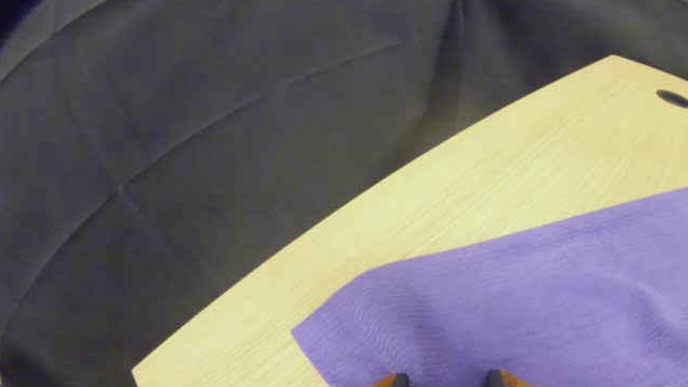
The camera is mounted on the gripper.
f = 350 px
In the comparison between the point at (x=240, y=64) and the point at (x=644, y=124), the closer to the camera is the point at (x=644, y=124).
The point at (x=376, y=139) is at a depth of 31.9 inches.
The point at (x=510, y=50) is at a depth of 29.8 inches.
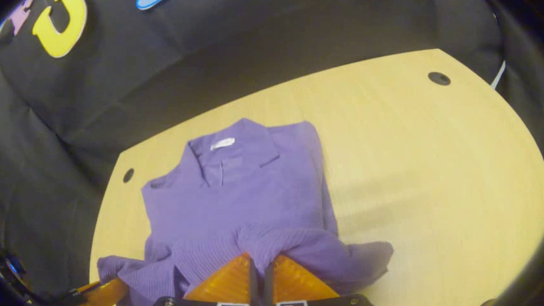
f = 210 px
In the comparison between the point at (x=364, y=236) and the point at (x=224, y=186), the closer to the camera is the point at (x=364, y=236).
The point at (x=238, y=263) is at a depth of 4.6 inches.
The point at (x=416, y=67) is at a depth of 14.2 inches.
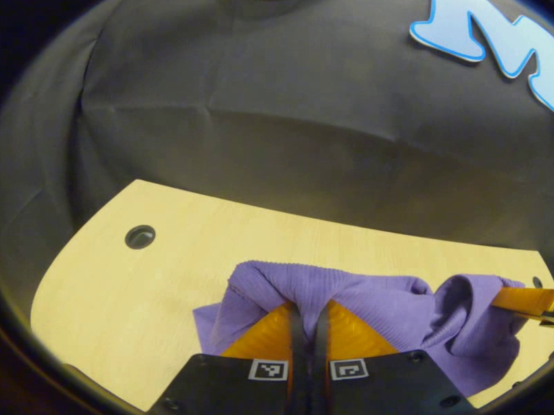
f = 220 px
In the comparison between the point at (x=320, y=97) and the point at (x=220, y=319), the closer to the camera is the point at (x=220, y=319).
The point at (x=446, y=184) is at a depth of 11.8 inches.
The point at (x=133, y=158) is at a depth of 19.0 inches.
